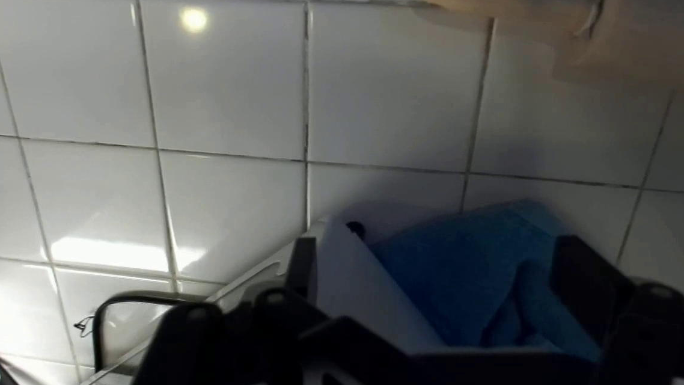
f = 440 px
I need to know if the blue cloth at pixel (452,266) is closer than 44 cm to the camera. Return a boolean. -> true
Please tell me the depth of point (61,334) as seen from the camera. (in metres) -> 0.420 m
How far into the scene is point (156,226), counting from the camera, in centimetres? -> 35.6 cm
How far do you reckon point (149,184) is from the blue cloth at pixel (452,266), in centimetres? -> 23.4 cm
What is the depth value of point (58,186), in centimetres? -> 35.6 cm
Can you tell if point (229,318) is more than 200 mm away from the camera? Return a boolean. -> false
